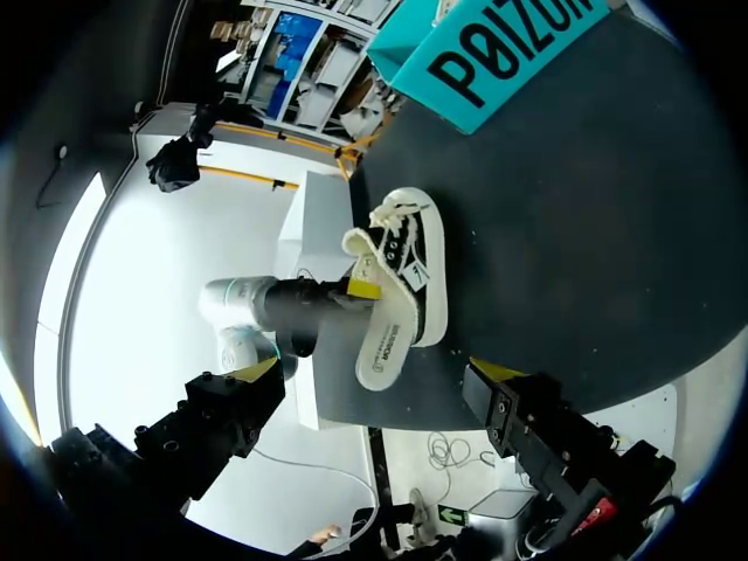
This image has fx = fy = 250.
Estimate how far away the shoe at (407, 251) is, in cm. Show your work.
Physical span ≈ 17.5 cm
Edges: (376, 208), (447, 308)
Span in the image = √((447 − 376)² + (308 − 208)²) = 123 px
Depth = focal length × physical span ÷ span in the image = 250 × 17.5 ÷ 123 = 35.6 cm
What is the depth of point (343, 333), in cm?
61.7
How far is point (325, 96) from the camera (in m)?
1.73
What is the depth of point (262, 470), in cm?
109.1
